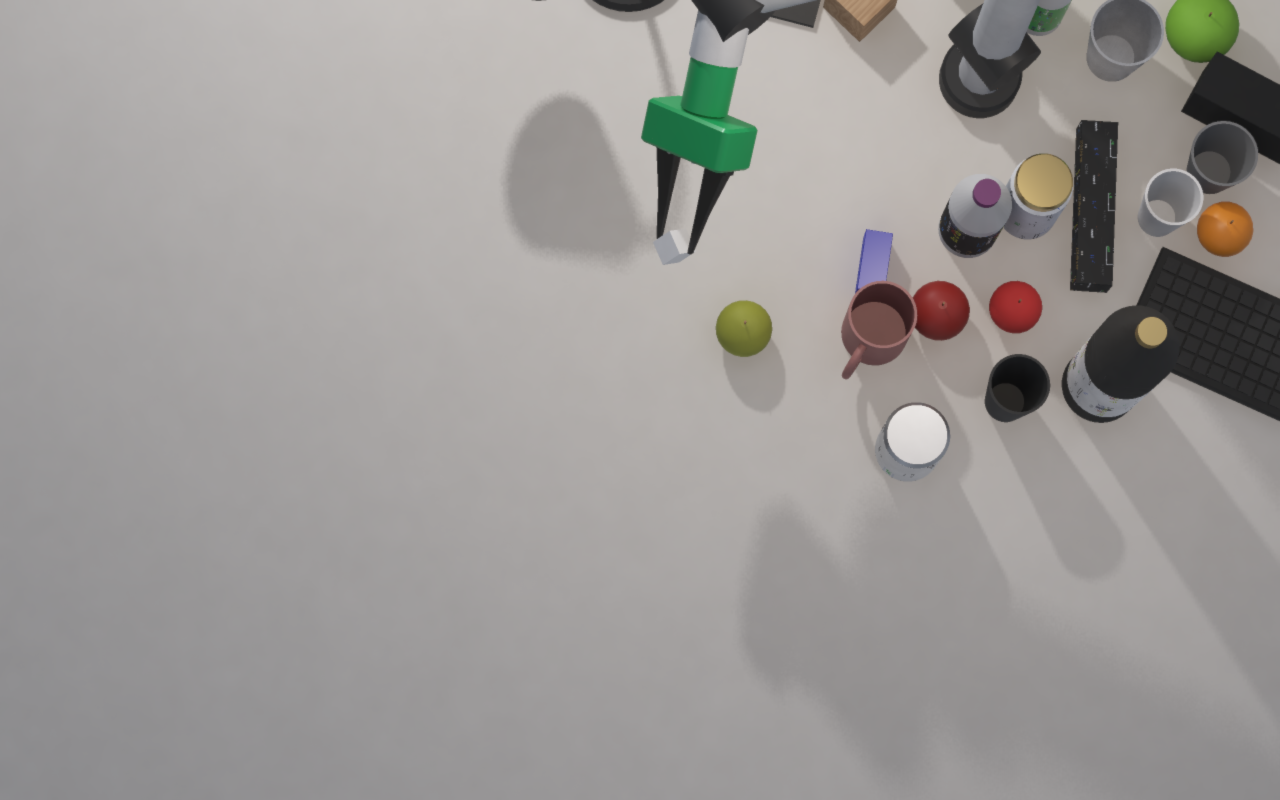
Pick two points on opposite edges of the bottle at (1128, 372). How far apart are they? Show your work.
Real size ≈ 8.3 cm
Edges: (1092, 336), (1148, 392)
Size in the image = sqrt((1148 - 1092)^2 + (392 - 336)^2) = 79 px
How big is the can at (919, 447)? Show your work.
Real size ≈ 7.2 cm
Edges: (885, 422), (938, 461)
Size in the image = sqrt((938 - 885)^2 + (461 - 422)^2) = 66 px
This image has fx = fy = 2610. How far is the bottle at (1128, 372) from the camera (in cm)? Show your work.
Depth = focal length * real size / size in the image = 2610 * 8.3 / 79 = 274.2 cm
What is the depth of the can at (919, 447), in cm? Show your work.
Depth = focal length * real size / size in the image = 2610 * 7.2 / 66 = 284.7 cm
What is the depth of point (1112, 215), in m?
2.992
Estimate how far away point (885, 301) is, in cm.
299.7
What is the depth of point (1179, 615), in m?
2.951
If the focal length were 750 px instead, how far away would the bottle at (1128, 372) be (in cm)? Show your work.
Depth = focal length * real size / size in the image = 750 * 8.3 / 79 = 78.8 cm
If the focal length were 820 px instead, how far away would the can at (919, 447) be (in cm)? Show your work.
Depth = focal length * real size / size in the image = 820 * 7.2 / 66 = 89.5 cm
